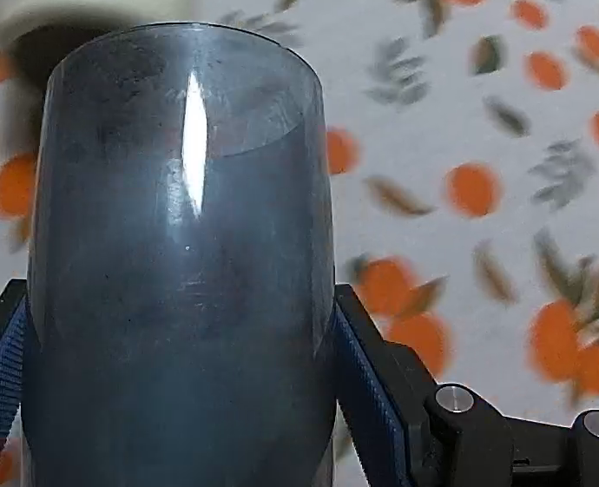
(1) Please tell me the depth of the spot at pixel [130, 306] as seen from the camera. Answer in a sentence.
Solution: From where the picture was taken, the spot at pixel [130, 306] is about 8.5 centimeters away.
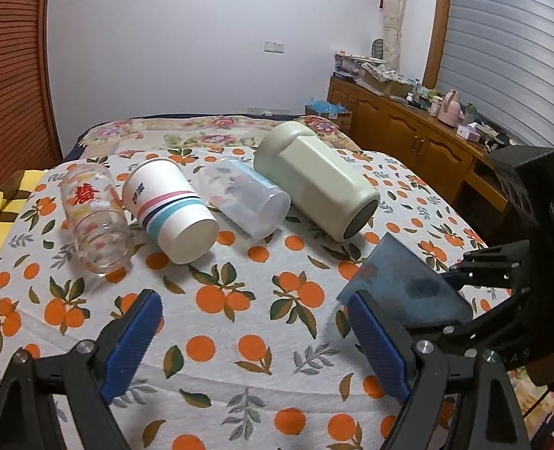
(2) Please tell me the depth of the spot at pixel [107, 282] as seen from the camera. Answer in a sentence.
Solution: From where the picture was taken, the spot at pixel [107, 282] is about 18.6 centimeters away.
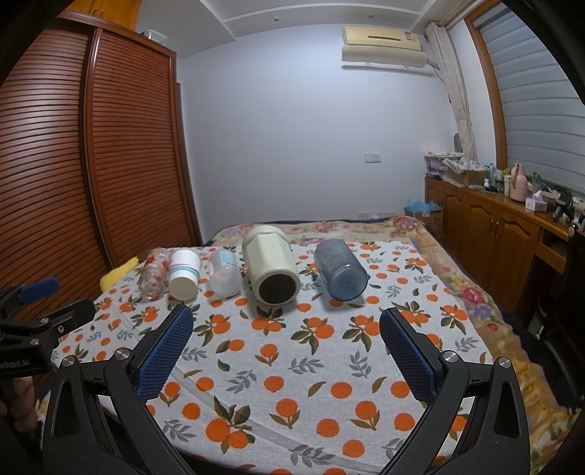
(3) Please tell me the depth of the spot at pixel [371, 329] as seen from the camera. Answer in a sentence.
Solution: From where the picture was taken, the spot at pixel [371, 329] is about 26.1 centimeters away.
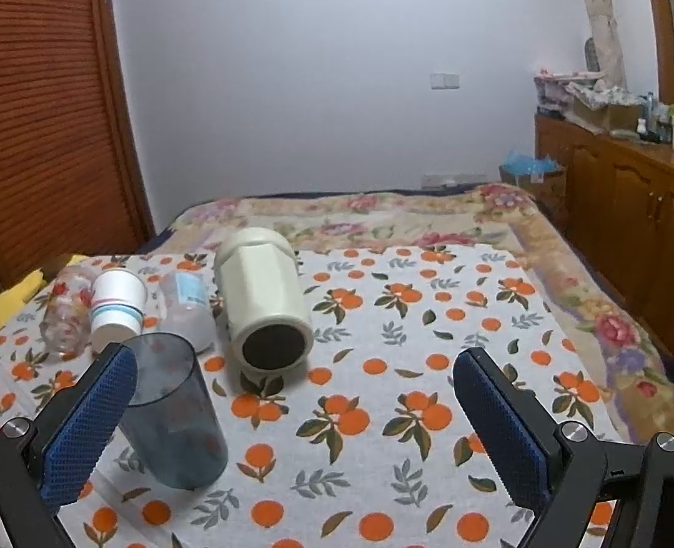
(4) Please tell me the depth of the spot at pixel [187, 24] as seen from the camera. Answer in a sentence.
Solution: From where the picture was taken, the spot at pixel [187, 24] is about 182.4 centimeters away.
